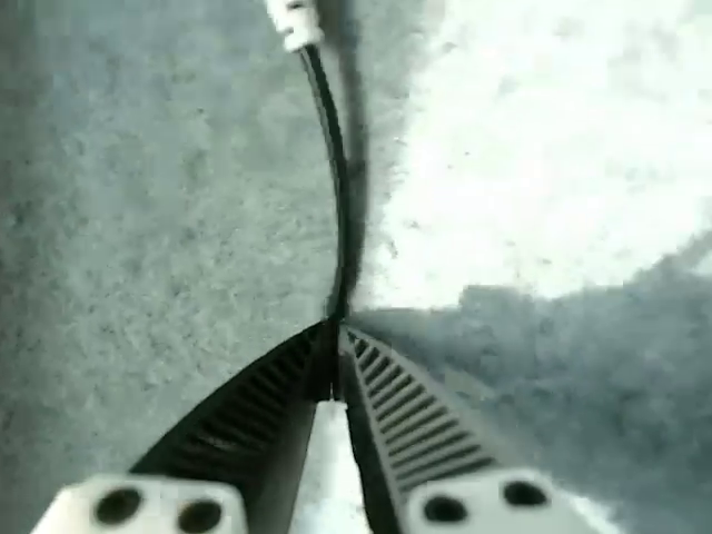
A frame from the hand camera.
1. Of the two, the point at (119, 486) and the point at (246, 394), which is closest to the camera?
the point at (119, 486)
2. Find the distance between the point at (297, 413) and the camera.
4.1 inches
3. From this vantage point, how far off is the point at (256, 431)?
3.7 inches
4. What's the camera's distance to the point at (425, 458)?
3.3 inches
